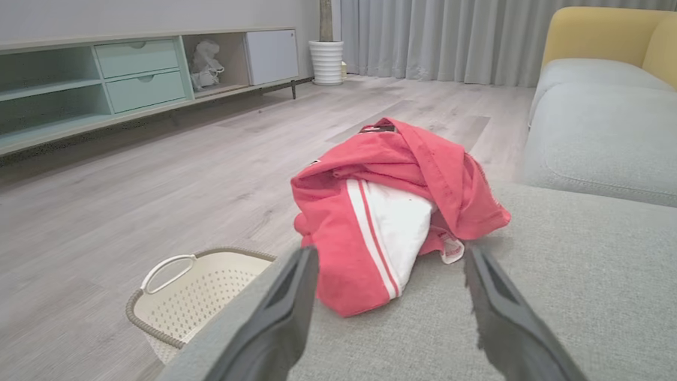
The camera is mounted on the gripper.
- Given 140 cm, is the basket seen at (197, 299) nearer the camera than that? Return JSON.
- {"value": true}
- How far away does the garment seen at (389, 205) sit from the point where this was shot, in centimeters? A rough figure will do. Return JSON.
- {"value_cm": 32}
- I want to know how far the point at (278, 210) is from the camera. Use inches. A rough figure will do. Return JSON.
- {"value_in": 50}
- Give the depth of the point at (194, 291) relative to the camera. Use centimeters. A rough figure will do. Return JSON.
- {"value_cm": 77}
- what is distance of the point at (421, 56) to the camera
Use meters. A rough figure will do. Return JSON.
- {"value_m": 3.84}
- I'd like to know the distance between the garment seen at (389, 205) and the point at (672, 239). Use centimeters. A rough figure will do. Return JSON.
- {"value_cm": 30}
